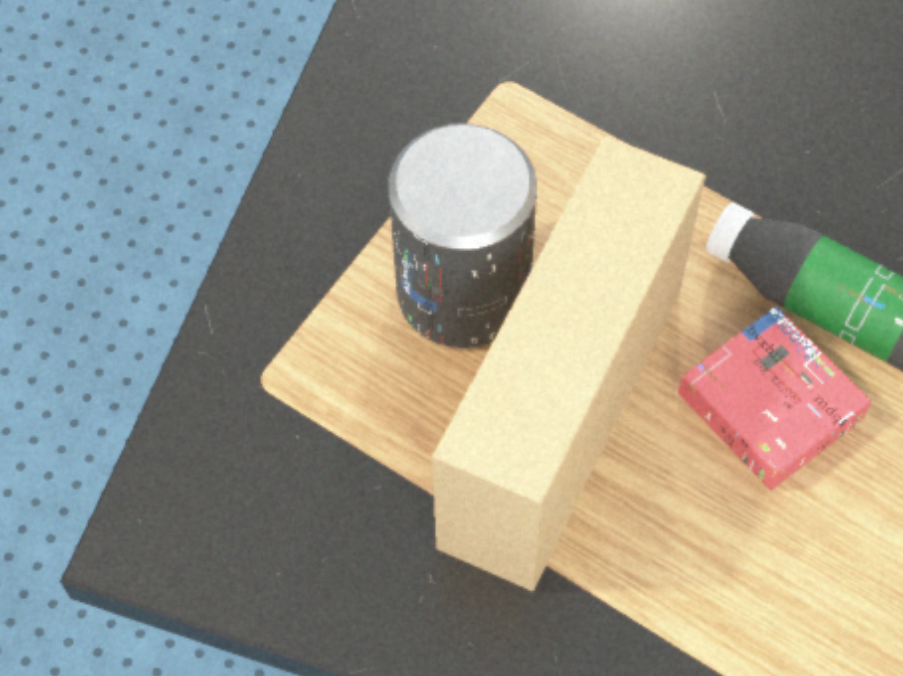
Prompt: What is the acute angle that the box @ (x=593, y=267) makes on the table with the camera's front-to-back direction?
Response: 27 deg

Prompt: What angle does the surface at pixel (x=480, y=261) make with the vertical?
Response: 0 deg

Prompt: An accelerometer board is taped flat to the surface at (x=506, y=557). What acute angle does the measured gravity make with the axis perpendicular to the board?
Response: 90 deg

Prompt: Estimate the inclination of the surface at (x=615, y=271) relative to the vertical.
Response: 90 deg

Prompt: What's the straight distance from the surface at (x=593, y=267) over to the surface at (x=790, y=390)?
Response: 14 centimeters

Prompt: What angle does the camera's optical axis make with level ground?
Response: 61 deg

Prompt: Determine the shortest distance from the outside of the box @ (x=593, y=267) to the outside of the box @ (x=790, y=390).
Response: 2 centimeters

